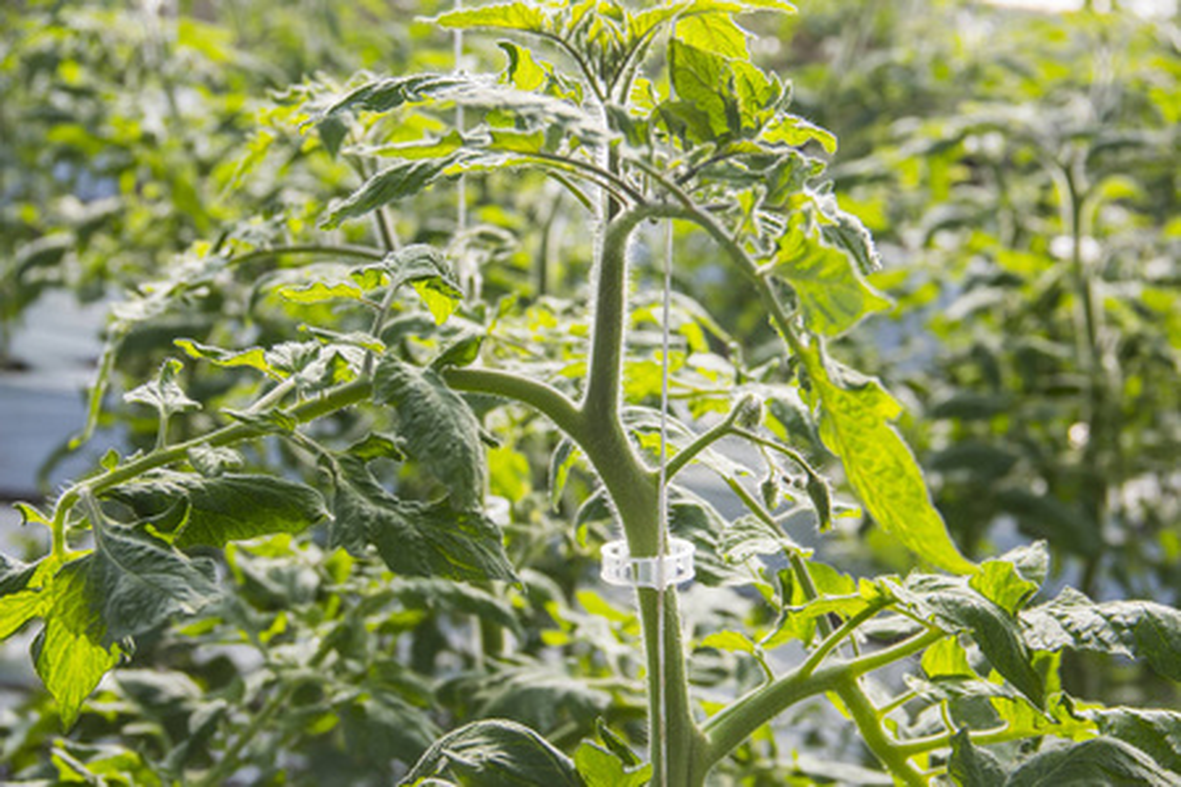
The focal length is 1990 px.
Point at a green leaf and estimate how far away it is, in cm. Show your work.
Pixel: (883, 465)
Endpoints: (812, 352), (948, 570)
Size in pixels = √((948 − 812)² + (570 − 352)²) = 257 px
True size ≈ 7.2 cm
Distance = focal length × true size / size in pixels = 1990 × 7.2 / 257 = 55.8 cm
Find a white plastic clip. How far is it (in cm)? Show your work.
Pixel: (646, 567)
Endpoints: (604, 567), (691, 565)
Size in pixels = √((691 − 604)² + (567 − 565)²) = 87 px
True size ≈ 2.7 cm
Distance = focal length × true size / size in pixels = 1990 × 2.7 / 87 = 61.8 cm
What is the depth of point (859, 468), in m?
0.560
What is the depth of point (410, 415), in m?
0.567
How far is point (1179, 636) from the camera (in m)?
0.612
